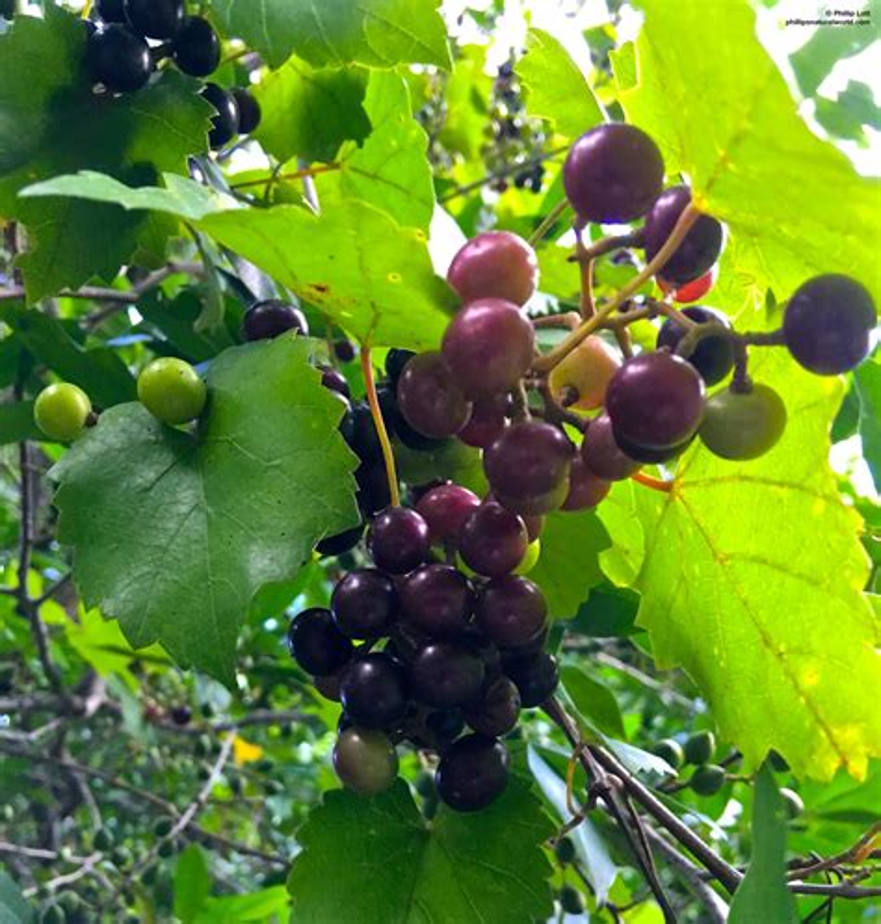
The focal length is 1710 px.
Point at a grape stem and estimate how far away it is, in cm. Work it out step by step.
Position in the image: (621, 294)
Edge pixels: (543, 370), (699, 212)
Size in the image = sqrt((699 - 543)^2 + (370 - 212)^2) = 222 px
Actual size: about 3.4 cm
Distance from the camera = focal length * actual size / size in the image = 1710 * 3.4 / 222 = 26.2 cm
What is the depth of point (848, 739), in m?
0.29
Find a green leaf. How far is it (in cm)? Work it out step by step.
Position in the image: (207, 504)
Edge pixels: (103, 612), (318, 378)
Size in the image = sqrt((318 - 103)^2 + (612 - 378)^2) = 318 px
Actual size: about 5.6 cm
Distance from the camera = focal length * actual size / size in the image = 1710 * 5.6 / 318 = 30.1 cm
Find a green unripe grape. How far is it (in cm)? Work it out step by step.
Position in the image: (742, 422)
Edge pixels: (701, 437), (785, 408)
Size in the image = sqrt((785 - 701)^2 + (437 - 408)^2) = 89 px
Actual size: about 1.4 cm
Distance from the camera = focal length * actual size / size in the image = 1710 * 1.4 / 89 = 26.9 cm
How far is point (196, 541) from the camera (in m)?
0.30
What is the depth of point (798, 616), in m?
0.29
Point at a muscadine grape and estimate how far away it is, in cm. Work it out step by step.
Position in the image: (614, 173)
Edge pixels: (580, 216), (644, 132)
Size in the image = sqrt((644 - 580)^2 + (216 - 132)^2) = 106 px
Actual size: about 1.6 cm
Distance from the camera = focal length * actual size / size in the image = 1710 * 1.6 / 106 = 25.8 cm
